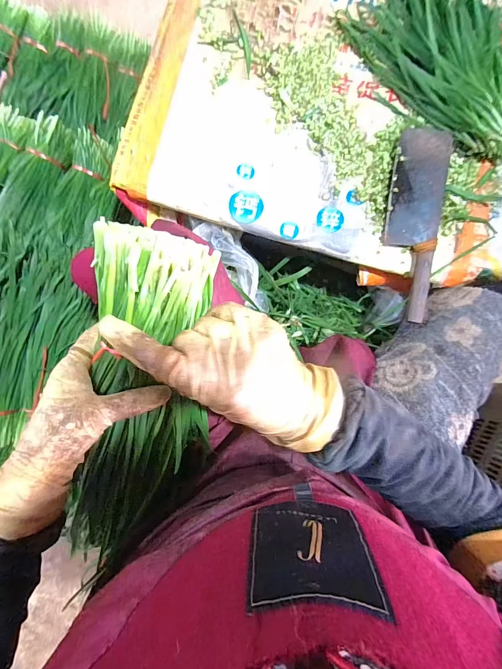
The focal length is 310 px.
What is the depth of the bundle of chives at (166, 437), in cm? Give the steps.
Edges: (128, 224), (100, 580)
Real size ≈ 34.4 cm
Size in the image = √((128 - 100)² + (580 - 224)²) = 357 px
Depth = focal length · real size / size in the image = 310 · 34.4 / 357 = 29.9 cm
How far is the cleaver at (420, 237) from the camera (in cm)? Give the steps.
Edges: (439, 130), (407, 321)
Real size ≈ 29.7 cm
Size in the image = √((439 - 407)² + (321 - 130)²) = 194 px
Depth = focal length · real size / size in the image = 310 · 29.7 / 194 = 47.5 cm
